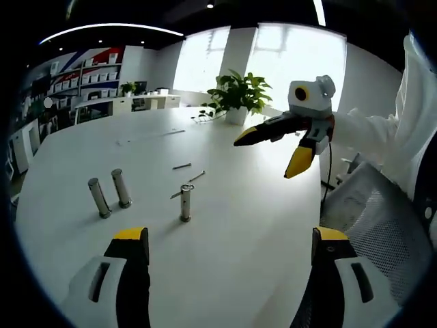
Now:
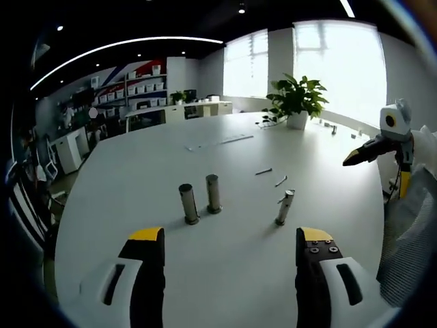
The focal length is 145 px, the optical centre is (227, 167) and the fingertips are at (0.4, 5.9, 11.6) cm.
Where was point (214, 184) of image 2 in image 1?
[118, 178]
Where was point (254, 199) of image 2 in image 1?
[164, 194]
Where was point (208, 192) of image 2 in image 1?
[115, 186]
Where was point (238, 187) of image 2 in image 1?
[154, 181]
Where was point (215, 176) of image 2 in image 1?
[120, 170]
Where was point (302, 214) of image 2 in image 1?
[212, 210]
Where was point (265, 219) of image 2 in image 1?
[170, 215]
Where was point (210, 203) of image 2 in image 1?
[119, 197]
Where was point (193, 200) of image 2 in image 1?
[101, 194]
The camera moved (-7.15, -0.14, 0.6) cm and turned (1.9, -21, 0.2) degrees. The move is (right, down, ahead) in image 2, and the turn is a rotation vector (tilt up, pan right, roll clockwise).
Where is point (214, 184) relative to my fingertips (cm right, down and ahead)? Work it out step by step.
In image 1: (118, 178)
Lens distortion: too large to triangulate
Estimated depth ≈ 21.2 cm
Right of the camera = (x - centre x) * depth / focal length = (214 - 227) * 21.2 / 145 = -1.9 cm
Down from the camera = (y - centre y) * depth / focal length = (184 - 167) * 21.2 / 145 = 2.5 cm
Offset = (right, down, depth) - fingertips = (-1.9, 2.5, 21.2) - (0.4, 5.9, 11.6) = (-2.3, -3.4, 9.6) cm
Between the fingers? no
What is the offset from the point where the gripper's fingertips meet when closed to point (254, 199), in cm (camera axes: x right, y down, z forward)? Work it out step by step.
In image 1: (164, 194)
Lens distortion: too large to triangulate
Estimated depth ≈ 26.7 cm
Right of the camera ≈ 5.0 cm
Down from the camera ≈ 6.2 cm
Offset = (right, down, depth) - fingertips = (5.0, 6.2, 26.7) - (0.4, 5.9, 11.6) = (4.6, 0.3, 15.1) cm
Between the fingers? no
